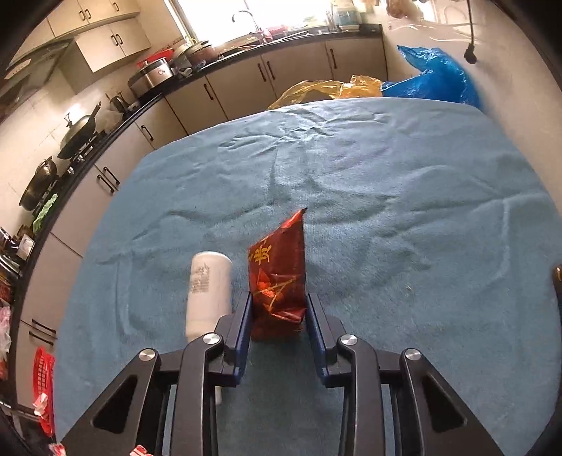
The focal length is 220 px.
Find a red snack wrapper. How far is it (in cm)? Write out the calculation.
Location: (276, 259)
Opposite edges: (248, 274), (304, 274)
Apparent span = 304 − 248 = 56 px
Real span ≈ 3.1 cm
Depth = focal length × real span ÷ apparent span = 220 × 3.1 ÷ 56 = 12.2 cm
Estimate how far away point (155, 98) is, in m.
1.015
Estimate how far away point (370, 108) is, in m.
0.243
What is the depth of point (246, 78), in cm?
100.3
